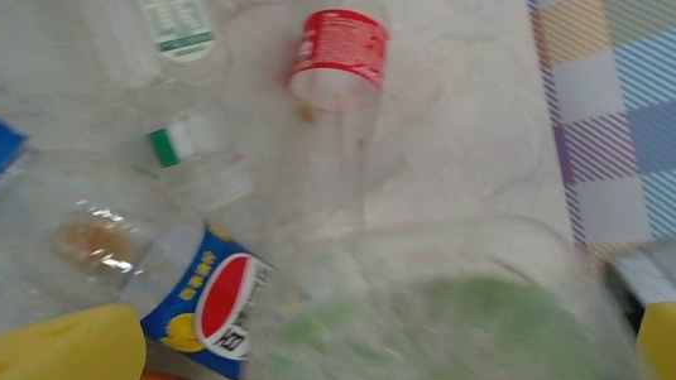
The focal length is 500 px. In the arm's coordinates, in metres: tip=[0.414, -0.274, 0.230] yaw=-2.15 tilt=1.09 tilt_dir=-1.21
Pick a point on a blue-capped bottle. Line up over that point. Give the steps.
Blue-capped bottle: pixel (94, 230)
Spot straight below the gripper: (49, 325)
Error right in the image ≈ 0.007 m
Error up in the image ≈ 0.043 m
Image right, in the arm's axes = (cos(yaw), sin(yaw)) = (cos(-2.15), sin(-2.15)) = (-0.547, -0.837)
Image up, in the arm's axes = (-sin(yaw), cos(yaw)) = (0.837, -0.547)
Move = error right · image right + error up · image up = 0.007 · (-0.547, -0.837) + 0.043 · (0.837, -0.547) = (0.032, -0.029) m
Target = tip + move = (0.414, -0.274) + (0.032, -0.029) = (0.446, -0.303) m
Distance to move = √(0.032² + (-0.029)²) = 0.043 m
Lined up to begin with (within 0.02 m)? 0.043 ≥ 0.02, so no
